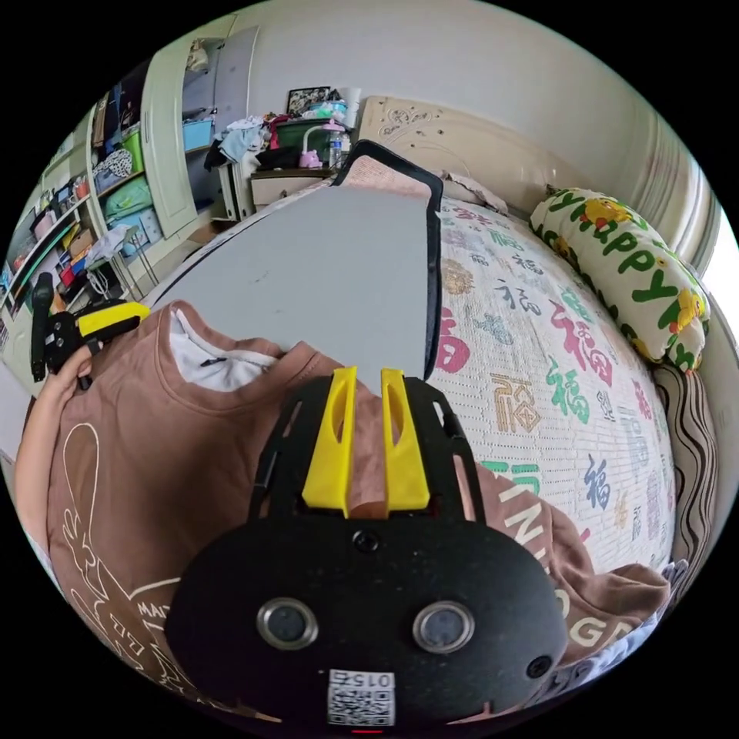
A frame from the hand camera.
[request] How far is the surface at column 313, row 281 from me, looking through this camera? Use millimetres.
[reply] 302
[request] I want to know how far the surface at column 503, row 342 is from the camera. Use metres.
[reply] 0.287
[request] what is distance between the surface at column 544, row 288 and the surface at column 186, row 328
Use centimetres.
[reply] 71.8
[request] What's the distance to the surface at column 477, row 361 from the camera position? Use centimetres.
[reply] 26.2
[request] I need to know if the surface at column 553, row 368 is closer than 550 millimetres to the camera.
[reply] yep
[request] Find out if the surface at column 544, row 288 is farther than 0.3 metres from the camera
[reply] yep
